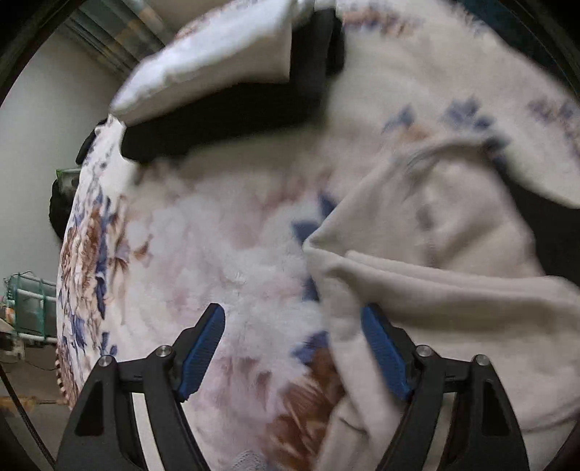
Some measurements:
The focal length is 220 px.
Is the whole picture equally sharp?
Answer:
No, much of it looks soft or blurry, especially toward the right side and the background.
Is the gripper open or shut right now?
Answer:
The gripper is open, with a wide gap between its two fingers.
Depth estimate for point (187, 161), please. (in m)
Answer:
0.203 metres.
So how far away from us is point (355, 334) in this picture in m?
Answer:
0.114 metres.
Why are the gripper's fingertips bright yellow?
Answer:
They're actually blue, not yellow.
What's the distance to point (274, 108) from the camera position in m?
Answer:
0.160 metres.
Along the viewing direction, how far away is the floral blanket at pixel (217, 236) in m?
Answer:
0.165 metres.
